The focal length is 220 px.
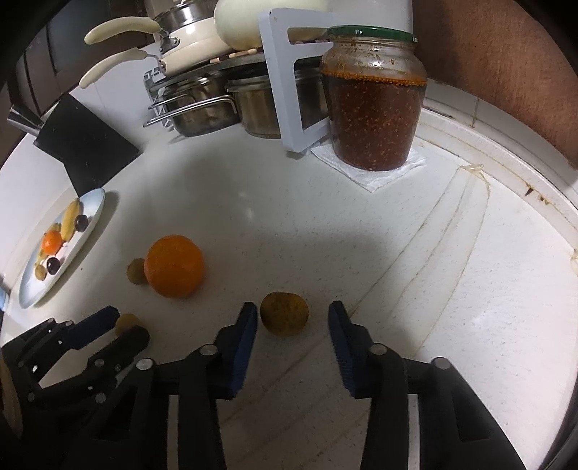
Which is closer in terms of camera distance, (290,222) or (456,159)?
(290,222)

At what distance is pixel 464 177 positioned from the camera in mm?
195

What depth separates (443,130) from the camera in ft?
0.713

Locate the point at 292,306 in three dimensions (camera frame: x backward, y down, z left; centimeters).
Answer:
(-11.6, 3.1, 0.0)

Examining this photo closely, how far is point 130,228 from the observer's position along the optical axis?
0.217m

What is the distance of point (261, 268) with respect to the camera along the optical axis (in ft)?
0.523

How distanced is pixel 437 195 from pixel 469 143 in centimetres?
12.2

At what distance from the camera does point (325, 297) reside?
14.0 cm

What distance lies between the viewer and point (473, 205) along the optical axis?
0.550ft

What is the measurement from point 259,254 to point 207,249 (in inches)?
1.90

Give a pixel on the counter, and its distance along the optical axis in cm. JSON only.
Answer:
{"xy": [415, 289], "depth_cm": 13.2}

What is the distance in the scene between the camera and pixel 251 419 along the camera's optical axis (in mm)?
98

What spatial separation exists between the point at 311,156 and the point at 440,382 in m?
0.244

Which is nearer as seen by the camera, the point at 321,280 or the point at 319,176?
the point at 321,280

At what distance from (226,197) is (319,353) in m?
0.171

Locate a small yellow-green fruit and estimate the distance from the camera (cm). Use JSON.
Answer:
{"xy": [284, 313], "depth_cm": 11.5}

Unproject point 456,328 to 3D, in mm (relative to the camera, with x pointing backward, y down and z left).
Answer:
(-110, 52, -107)

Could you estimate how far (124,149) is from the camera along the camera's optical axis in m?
0.329

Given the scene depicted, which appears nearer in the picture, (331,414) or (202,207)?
(331,414)
